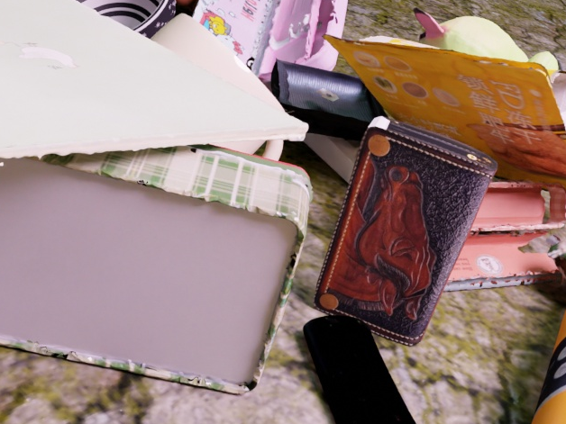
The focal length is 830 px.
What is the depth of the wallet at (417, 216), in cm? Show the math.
Endpoints: (437, 133), (357, 319)
Actual span ≈ 11.4 cm
Span in the image = √((437 − 357)² + (319 − 133)²) = 202 px
Distance = focal length × actual span ÷ span in the image = 830 × 11.4 ÷ 202 = 46.8 cm
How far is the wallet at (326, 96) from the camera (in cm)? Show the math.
Endpoints: (270, 88), (383, 112)
Actual span ≈ 9.4 cm
Span in the image = √((383 − 270)² + (112 − 88)²) = 116 px
Distance = focal length × actual span ÷ span in the image = 830 × 9.4 ÷ 116 = 67.3 cm
